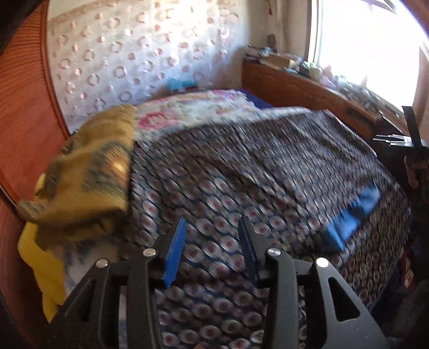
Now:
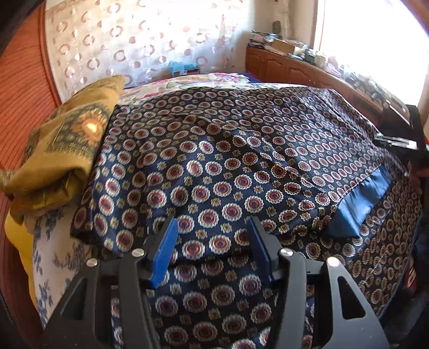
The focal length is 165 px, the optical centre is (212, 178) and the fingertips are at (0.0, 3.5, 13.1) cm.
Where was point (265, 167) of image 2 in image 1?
[268, 199]
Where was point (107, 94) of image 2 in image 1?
[123, 129]
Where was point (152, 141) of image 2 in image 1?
[176, 181]
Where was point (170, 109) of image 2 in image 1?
[187, 148]
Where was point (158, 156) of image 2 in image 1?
[183, 194]
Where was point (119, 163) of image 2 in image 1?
[150, 201]
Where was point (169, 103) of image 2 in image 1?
[183, 141]
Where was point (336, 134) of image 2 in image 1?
[329, 159]
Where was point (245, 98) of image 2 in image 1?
[249, 132]
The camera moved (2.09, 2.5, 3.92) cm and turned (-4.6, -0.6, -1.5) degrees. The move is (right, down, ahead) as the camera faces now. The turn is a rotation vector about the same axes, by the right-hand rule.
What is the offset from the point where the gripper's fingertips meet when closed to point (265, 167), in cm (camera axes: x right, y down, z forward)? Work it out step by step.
Match in image 1: (268, 199)
Lens distortion: too large to triangulate
Depth ≈ 14.7 cm
Right of the camera = (x − centre x) × depth ÷ focal length = (265 − 212) × 14.7 ÷ 165 = 4.7 cm
Down from the camera = (y − centre y) × depth ÷ focal length = (167 − 178) × 14.7 ÷ 165 = -1.0 cm
Offset = (right, down, depth) − fingertips = (4.7, -1.0, 14.7) − (0.0, 3.5, 13.1) = (4.7, -4.5, 1.6) cm
Would the fingertips close on that exact spot? no
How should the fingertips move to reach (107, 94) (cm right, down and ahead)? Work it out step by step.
Match in image 1: (123, 129)
Lens distortion: too large to triangulate
Depth ≈ 19.2 cm
Right of the camera ≈ -16.4 cm
Down from the camera ≈ -13.0 cm
Offset = (right, down, depth) − fingertips = (-16.4, -13.0, 19.2) − (0.0, 3.5, 13.1) = (-16.4, -16.5, 6.1) cm
Would the fingertips close on that exact spot? no
